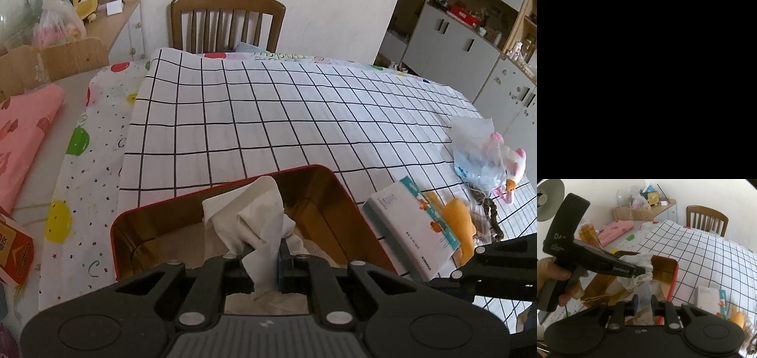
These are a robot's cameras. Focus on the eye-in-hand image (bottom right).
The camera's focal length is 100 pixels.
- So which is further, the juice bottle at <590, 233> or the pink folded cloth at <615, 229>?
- the pink folded cloth
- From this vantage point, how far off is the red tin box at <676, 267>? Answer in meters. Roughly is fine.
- 0.24 m
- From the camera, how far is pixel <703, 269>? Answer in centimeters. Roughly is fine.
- 28 cm
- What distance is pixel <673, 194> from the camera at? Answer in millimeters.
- 846 mm
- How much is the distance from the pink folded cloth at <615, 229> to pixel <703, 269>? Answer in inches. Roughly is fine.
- 19 in
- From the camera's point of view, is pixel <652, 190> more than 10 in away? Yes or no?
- yes
